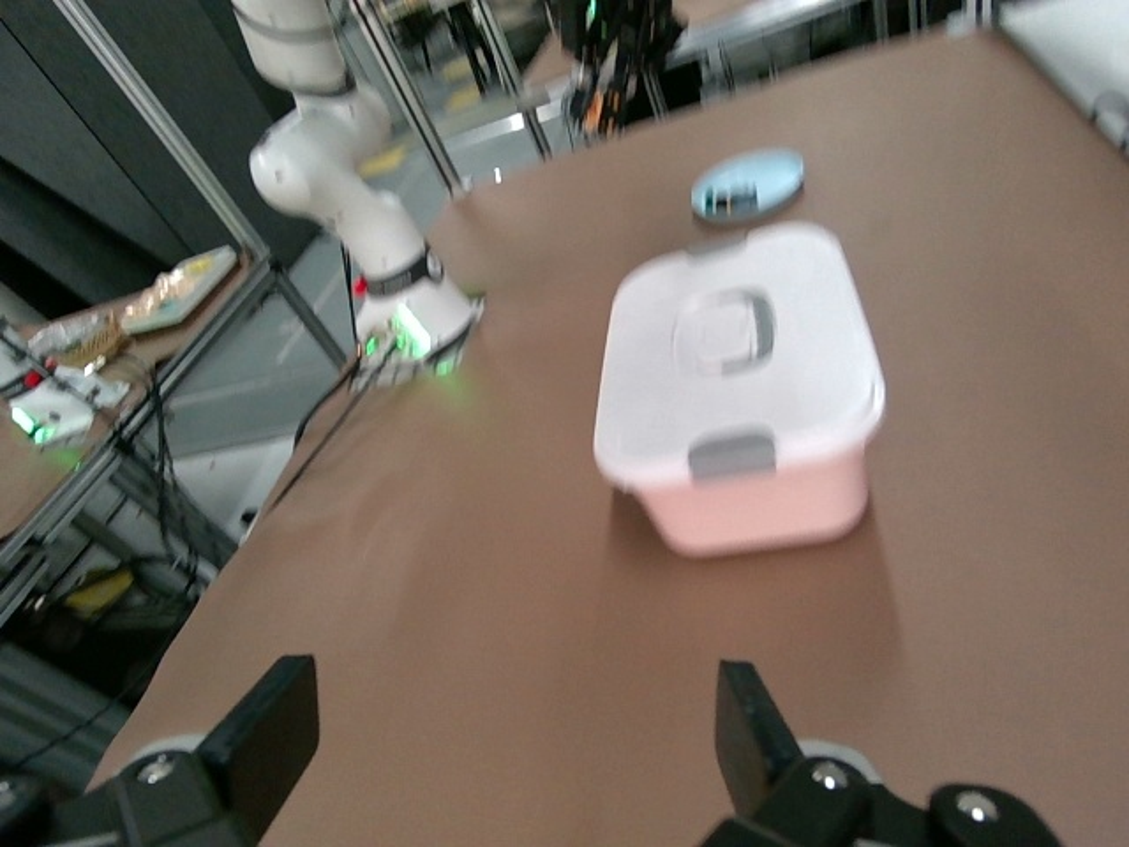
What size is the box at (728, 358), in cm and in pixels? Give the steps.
Physical span ≈ 30.5 cm
Edge pixels: (707, 243), (763, 549)
Span in the image = √((763 − 707)² + (549 − 243)²) = 311 px
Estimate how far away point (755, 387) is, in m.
0.527
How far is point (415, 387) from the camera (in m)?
1.048
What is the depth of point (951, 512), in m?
0.571
